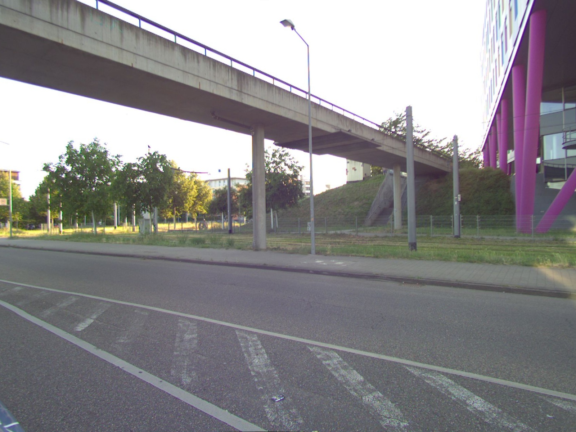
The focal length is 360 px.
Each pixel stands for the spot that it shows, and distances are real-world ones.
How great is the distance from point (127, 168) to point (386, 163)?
20.7 meters

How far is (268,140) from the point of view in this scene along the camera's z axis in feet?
69.0

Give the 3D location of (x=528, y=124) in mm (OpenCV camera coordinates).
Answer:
(14268, -5280, 22253)

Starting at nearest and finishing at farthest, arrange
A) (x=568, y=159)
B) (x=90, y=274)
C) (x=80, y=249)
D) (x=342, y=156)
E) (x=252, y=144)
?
(x=90, y=274) < (x=252, y=144) < (x=80, y=249) < (x=342, y=156) < (x=568, y=159)

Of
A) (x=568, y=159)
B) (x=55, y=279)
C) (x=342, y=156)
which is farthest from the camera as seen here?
(x=568, y=159)

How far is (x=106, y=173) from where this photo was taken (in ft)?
87.9

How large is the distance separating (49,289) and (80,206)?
77.4 feet

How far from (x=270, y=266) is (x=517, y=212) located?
22866 mm

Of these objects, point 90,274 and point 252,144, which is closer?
point 90,274

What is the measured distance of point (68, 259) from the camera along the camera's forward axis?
48.1 ft

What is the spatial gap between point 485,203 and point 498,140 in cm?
939

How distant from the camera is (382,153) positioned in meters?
26.3

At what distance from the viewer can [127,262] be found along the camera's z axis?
13.6 metres

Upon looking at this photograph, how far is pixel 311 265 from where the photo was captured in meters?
11.8

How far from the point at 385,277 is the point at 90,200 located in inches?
935

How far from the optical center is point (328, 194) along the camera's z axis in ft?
152

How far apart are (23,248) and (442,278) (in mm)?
22912

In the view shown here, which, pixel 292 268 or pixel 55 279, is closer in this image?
pixel 55 279

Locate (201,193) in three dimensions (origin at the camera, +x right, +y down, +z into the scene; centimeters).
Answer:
(-1419, -357, 5784)

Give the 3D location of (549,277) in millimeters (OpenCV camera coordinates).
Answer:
(6165, 1399, 8884)

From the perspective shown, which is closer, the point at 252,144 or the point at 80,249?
the point at 252,144

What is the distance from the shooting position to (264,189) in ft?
56.8

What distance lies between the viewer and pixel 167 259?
14.1m
